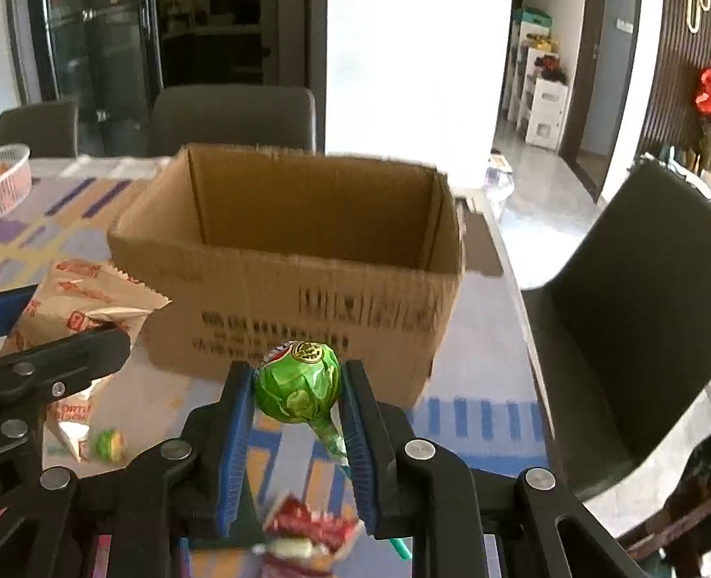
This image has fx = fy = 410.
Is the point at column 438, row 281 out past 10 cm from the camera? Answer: yes
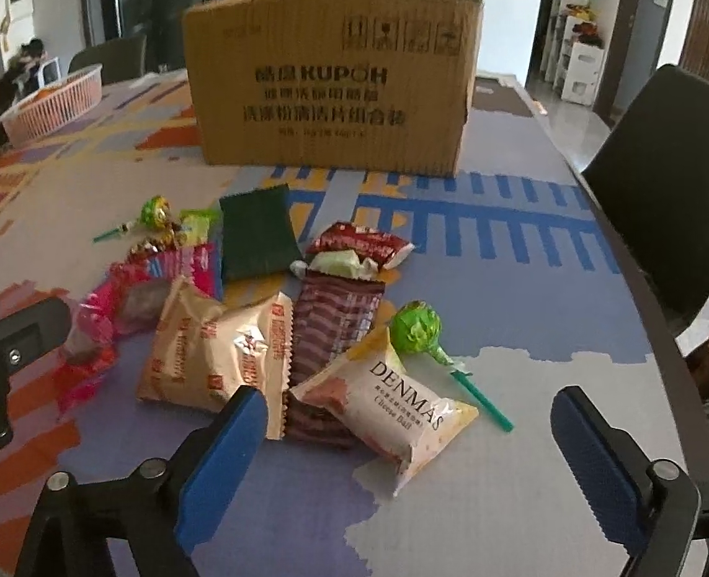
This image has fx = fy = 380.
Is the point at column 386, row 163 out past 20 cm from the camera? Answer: yes
